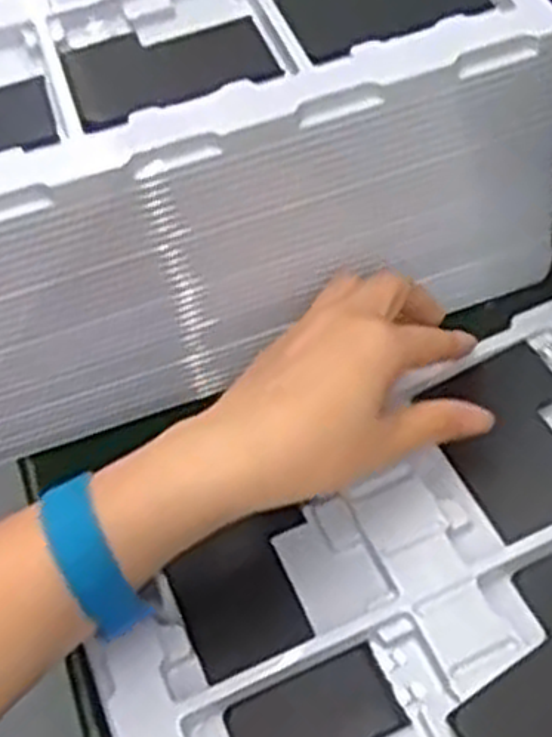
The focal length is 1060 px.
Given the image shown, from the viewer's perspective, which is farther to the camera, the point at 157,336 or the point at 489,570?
the point at 157,336

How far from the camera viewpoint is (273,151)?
1.426ft

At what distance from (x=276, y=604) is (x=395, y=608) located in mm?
49

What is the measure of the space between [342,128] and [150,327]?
125 mm

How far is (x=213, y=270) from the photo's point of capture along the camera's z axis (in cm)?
47.1

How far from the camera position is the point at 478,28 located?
447 mm

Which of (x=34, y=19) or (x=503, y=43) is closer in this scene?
(x=503, y=43)

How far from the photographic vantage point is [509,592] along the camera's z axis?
439mm

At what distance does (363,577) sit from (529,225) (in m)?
0.19

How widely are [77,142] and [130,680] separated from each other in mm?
217

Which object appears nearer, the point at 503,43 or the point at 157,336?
the point at 503,43

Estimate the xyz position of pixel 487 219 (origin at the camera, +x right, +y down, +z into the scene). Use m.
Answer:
(0.100, -0.071, 0.500)

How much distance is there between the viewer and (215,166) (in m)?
0.43

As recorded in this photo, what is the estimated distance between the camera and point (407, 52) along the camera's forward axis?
0.44m

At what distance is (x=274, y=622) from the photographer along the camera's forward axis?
0.44 metres

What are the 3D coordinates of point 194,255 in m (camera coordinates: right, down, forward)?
(-0.035, -0.049, 0.461)

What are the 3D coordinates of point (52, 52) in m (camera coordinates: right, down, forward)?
(-0.102, -0.144, 0.484)

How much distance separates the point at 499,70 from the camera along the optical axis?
43.8cm

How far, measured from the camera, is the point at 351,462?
1.400 feet

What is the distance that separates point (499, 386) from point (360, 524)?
0.316ft

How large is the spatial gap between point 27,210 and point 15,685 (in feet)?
0.59
